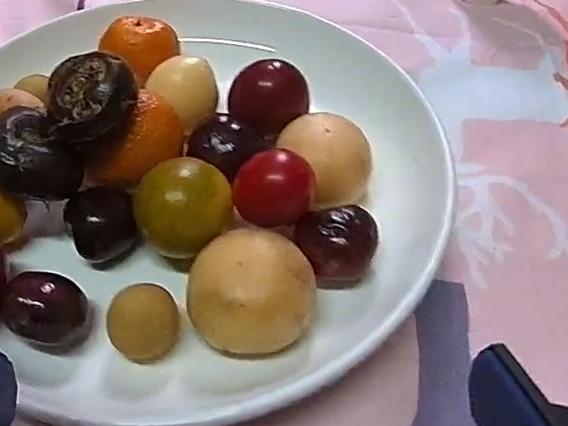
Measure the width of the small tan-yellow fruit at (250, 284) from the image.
approx. 44 mm
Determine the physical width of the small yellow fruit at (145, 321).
approx. 27 mm
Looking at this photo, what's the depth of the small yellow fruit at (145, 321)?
approx. 185 mm
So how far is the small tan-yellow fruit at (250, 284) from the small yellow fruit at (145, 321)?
approx. 39 mm
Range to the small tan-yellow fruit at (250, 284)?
approx. 180 mm
